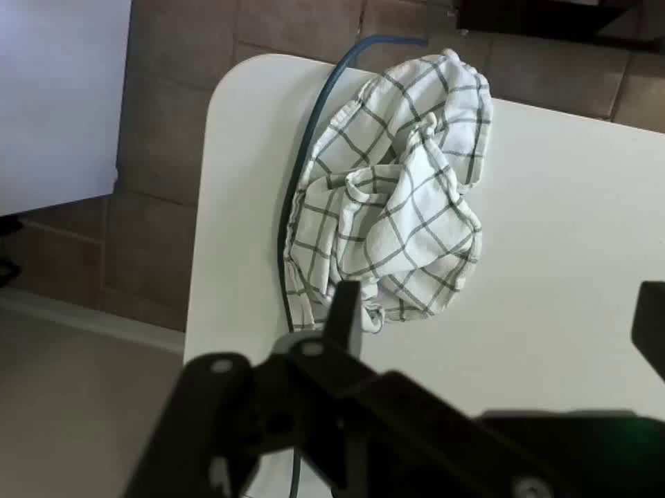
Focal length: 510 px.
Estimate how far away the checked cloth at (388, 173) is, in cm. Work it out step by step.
Actual size ≈ 27.7 cm
Opposite edges: (375, 331), (397, 65)
Size in the image = √((397 − 375)² + (331 − 65)²) = 267 px
Distance = focal length × actual size / size in the image = 510 × 27.7 / 267 = 52.9 cm
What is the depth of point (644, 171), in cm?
49.7
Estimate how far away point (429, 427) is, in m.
0.085
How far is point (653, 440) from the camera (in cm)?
9.1
